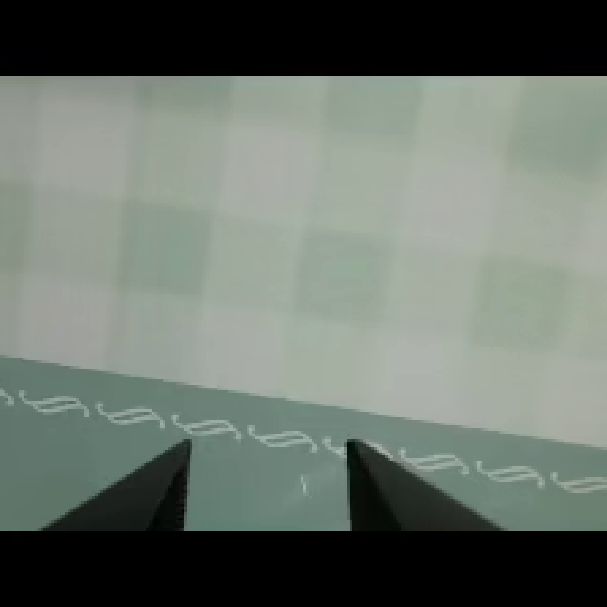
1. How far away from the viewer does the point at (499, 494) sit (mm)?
I'd say 305 mm.
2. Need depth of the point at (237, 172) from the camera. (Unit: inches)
It's about 11.1 in away.
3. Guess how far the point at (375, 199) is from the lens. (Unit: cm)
I'd say 28.3 cm.
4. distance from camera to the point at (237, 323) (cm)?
Looks like 29.3 cm.
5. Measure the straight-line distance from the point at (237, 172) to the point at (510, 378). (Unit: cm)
~16.1 cm
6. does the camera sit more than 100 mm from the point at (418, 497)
Yes.
